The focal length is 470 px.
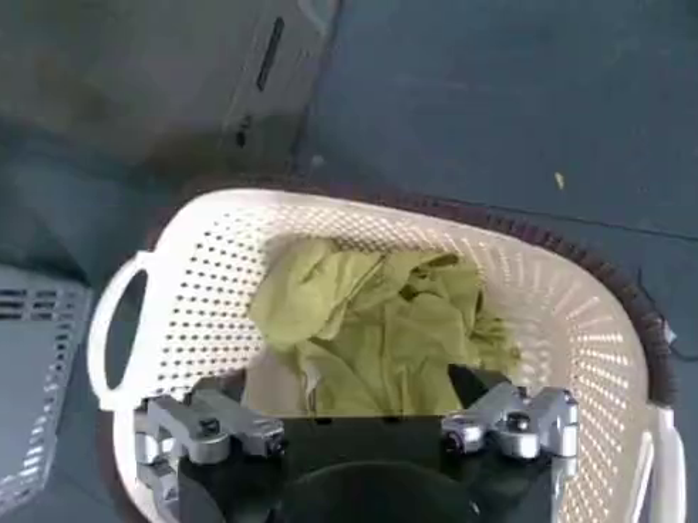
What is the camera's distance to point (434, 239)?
0.362 meters

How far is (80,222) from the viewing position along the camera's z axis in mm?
759

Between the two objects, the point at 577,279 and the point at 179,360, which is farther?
the point at 179,360

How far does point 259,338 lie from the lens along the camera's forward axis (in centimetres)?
52.6

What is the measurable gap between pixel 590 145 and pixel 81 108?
1.473ft

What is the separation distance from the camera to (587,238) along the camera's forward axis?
1.485 ft

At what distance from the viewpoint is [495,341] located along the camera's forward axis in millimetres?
454

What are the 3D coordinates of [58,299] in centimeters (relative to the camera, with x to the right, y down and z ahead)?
(-40.3, 5.2, 63.2)

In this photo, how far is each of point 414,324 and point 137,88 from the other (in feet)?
1.058

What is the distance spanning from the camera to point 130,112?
1.241 feet

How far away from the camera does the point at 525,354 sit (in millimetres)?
451

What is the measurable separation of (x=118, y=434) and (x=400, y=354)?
10.67 inches

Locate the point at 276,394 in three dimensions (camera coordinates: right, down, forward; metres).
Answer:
(-0.085, 0.154, 0.538)

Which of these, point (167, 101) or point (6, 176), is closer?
point (167, 101)

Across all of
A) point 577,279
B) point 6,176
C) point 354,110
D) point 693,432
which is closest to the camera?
point 577,279

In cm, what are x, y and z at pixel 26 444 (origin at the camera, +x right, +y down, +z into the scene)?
(-44.6, 25.2, 62.2)

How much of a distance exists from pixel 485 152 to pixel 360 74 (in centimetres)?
18.8

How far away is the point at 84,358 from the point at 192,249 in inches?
15.67

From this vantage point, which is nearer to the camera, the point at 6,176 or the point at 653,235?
the point at 653,235

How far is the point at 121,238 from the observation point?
71.4 centimetres

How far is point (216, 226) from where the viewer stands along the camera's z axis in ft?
1.378

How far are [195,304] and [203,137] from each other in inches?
6.42

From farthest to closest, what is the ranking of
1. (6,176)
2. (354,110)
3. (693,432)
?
(6,176) > (354,110) > (693,432)
